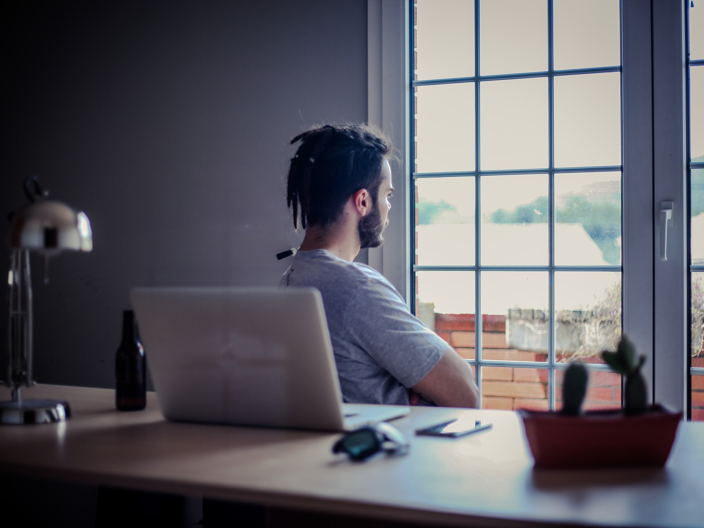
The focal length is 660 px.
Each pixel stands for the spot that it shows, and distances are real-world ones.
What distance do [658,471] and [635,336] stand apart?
155 cm

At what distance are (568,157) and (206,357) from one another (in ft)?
5.93

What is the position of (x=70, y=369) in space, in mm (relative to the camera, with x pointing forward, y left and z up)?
(3073, 1305, -491)

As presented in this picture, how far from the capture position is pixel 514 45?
101 inches

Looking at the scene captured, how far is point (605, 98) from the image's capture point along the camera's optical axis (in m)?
2.48

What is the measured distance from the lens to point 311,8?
271cm

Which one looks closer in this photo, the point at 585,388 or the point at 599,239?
the point at 585,388

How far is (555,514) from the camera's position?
0.75 meters

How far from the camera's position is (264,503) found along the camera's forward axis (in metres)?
0.83

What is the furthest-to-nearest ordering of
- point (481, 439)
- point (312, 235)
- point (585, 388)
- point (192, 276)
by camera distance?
point (192, 276), point (312, 235), point (481, 439), point (585, 388)

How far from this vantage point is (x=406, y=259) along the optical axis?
2.66 metres

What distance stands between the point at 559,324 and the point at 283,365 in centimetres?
167

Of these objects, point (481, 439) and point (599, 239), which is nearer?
point (481, 439)

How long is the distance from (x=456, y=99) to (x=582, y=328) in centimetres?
102

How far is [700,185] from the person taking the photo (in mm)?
2372

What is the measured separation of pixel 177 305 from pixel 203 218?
1710 millimetres

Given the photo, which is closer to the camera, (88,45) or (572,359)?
(572,359)

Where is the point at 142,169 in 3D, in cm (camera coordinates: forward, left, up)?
(296, 94, 42)

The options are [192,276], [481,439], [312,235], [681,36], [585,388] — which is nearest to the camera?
[585,388]

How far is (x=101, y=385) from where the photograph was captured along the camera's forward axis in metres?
3.03

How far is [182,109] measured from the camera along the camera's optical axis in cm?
290

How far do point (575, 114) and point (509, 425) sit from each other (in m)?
1.62

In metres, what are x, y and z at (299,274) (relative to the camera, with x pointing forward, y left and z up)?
(1.68, 0.13, -0.03)
